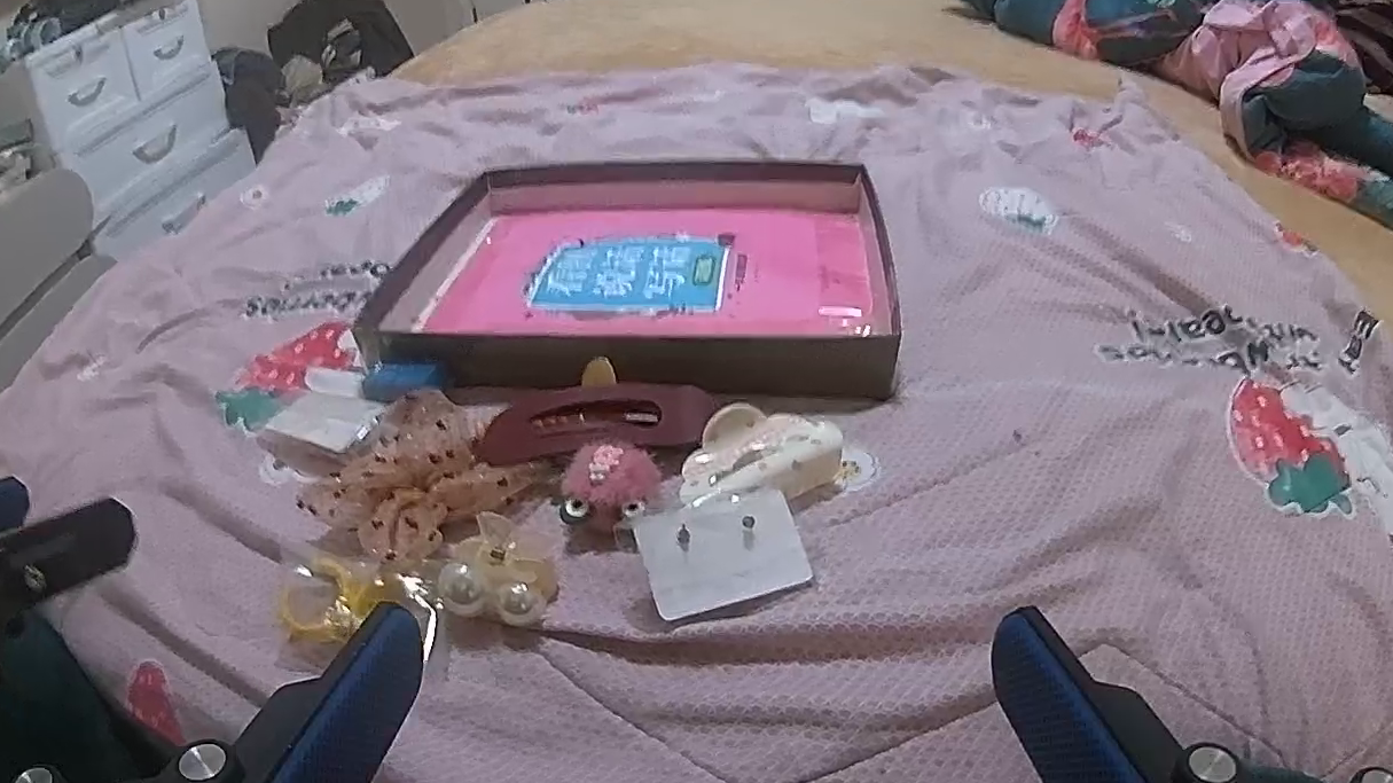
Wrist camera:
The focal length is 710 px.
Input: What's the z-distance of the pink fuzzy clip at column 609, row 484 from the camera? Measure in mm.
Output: Roughly 284 mm
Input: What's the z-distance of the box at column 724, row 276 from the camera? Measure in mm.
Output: Roughly 445 mm
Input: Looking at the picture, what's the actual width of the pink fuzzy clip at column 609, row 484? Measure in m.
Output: Roughly 0.040 m
